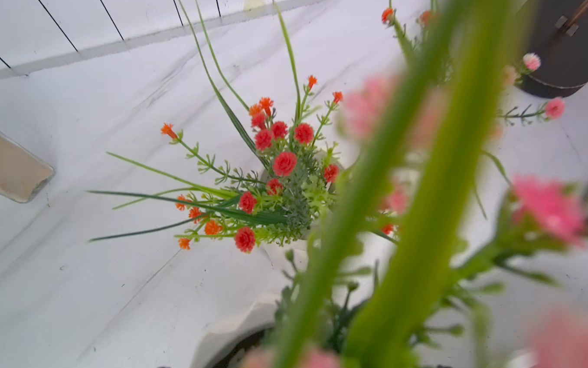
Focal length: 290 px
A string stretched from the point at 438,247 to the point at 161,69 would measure 37.5 centimeters.
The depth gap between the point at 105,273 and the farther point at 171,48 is 11.0 centimeters.
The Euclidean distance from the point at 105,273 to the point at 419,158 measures 28.7 centimeters.
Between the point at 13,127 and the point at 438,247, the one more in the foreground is the point at 438,247.
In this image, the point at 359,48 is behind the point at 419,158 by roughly 30.4 centimeters.
